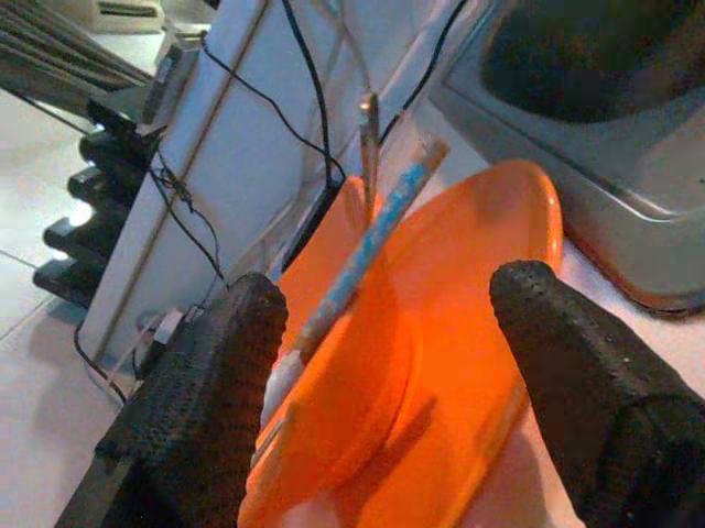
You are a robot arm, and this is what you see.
### How much distance separates the camera from the spot at (386, 229)?
~141 millimeters

### Farther one, the spot at (342, 228) or the spot at (594, 406)?
The spot at (342, 228)

### How far into the scene is the spot at (607, 373), counting from the camera?
~64 millimeters

